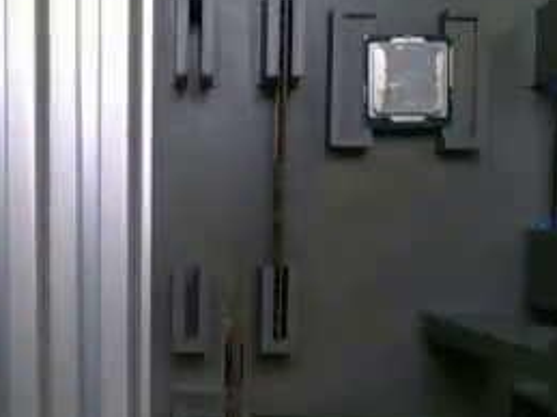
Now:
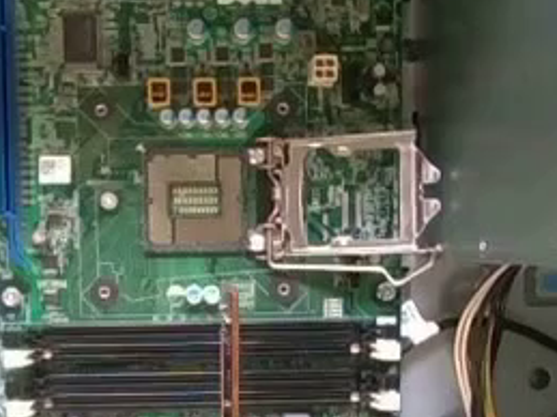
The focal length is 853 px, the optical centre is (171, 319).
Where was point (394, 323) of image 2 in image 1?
out of view
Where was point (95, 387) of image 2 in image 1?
out of view
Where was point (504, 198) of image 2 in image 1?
out of view
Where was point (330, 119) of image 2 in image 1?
out of view
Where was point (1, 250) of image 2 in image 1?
out of view
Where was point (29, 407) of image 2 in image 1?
out of view
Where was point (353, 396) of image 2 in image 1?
out of view
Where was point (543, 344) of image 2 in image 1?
out of view
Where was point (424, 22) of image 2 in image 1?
out of view
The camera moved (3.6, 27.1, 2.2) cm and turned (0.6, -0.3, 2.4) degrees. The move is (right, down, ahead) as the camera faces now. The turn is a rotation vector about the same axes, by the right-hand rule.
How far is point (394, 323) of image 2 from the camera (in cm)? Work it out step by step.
Same point in image 1: out of view, so can't triangulate
Depth by eye ≈ 36.0 cm
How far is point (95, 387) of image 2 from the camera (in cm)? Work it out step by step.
Same point in image 1: out of view, so can't triangulate
Depth by eye ≈ 35.7 cm
